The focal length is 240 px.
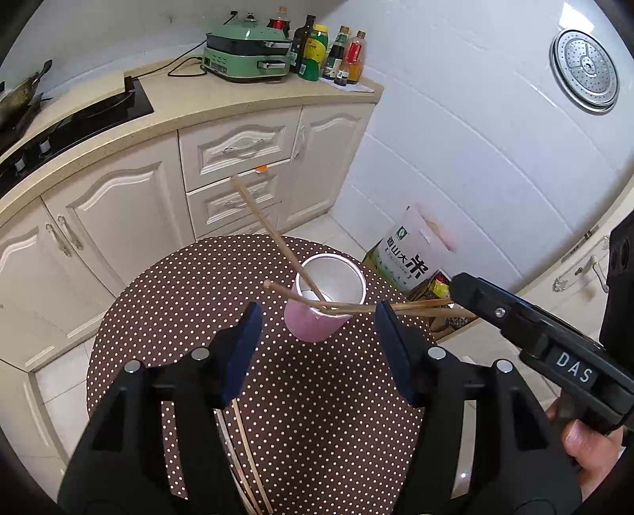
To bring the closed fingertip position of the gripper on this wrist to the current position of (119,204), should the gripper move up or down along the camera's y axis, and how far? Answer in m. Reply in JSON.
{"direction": "up", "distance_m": 0.138}

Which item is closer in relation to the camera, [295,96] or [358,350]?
[358,350]

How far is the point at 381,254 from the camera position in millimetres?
1048

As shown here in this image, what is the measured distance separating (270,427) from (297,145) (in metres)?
0.82

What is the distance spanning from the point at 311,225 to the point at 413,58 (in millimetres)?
1004

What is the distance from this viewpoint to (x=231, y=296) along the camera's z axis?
0.33 m

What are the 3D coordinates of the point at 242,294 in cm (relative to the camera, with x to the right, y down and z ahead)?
(-10.8, 7.1, 33.6)

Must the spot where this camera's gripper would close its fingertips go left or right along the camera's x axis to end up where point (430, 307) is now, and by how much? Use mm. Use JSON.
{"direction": "right", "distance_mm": 90}

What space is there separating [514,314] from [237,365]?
4.78 inches

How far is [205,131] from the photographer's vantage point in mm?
528

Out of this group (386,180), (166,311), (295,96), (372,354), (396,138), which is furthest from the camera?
(386,180)

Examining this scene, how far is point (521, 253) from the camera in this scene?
0.70 m

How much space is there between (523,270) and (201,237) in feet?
4.09

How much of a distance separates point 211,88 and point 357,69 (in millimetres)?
605

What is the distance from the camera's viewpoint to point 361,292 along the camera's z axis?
267 millimetres

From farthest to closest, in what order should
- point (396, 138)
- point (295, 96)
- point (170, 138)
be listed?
1. point (396, 138)
2. point (295, 96)
3. point (170, 138)

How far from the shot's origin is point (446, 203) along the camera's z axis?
883 millimetres

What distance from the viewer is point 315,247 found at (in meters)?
0.42

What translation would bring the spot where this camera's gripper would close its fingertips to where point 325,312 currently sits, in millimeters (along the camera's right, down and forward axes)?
(7, 33, 108)

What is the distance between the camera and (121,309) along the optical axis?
0.26 m

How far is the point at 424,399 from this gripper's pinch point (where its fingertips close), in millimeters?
80

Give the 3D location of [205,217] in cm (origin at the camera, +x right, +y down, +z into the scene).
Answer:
(-37.9, -9.1, 76.6)

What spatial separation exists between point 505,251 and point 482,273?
0.16 metres

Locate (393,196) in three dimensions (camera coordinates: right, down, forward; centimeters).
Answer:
(34.6, -22.2, 107.3)

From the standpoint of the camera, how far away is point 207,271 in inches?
13.41

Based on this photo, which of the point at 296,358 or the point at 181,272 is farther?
the point at 181,272

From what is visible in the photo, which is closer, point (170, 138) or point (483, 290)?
point (483, 290)
